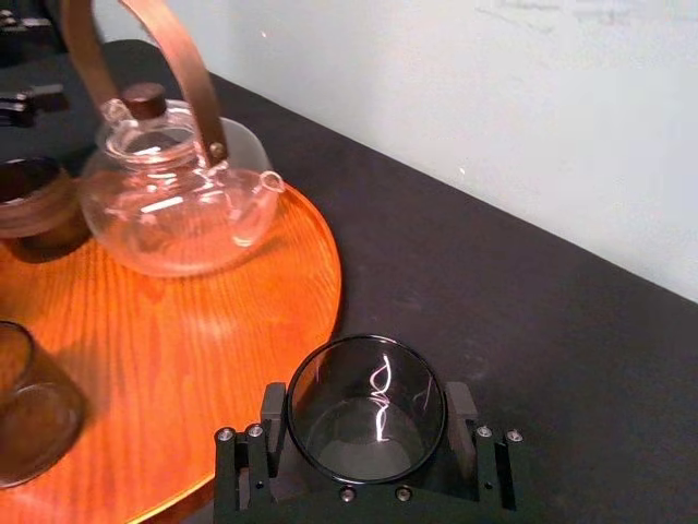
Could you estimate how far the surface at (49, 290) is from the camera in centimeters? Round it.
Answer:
approximately 32 cm
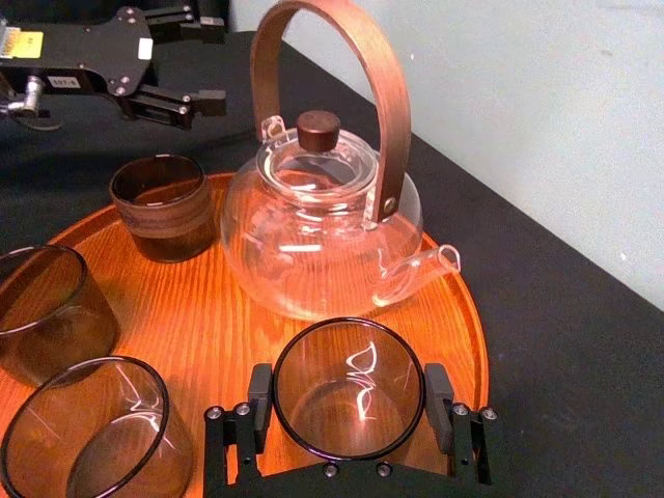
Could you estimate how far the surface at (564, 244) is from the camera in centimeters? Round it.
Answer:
approximately 35 cm
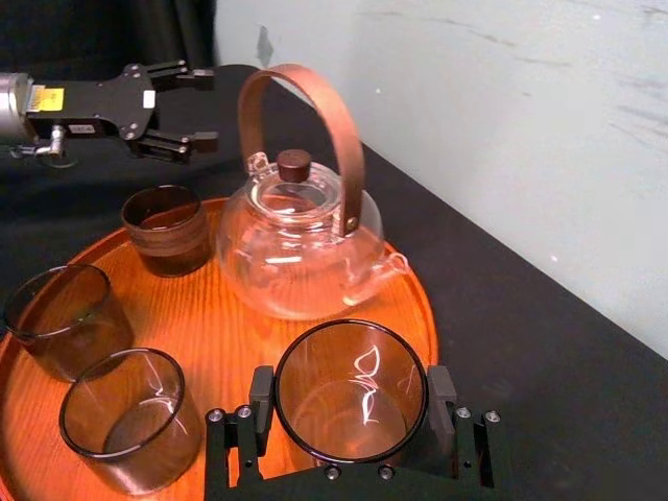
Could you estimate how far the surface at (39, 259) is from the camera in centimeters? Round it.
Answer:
approximately 40 cm
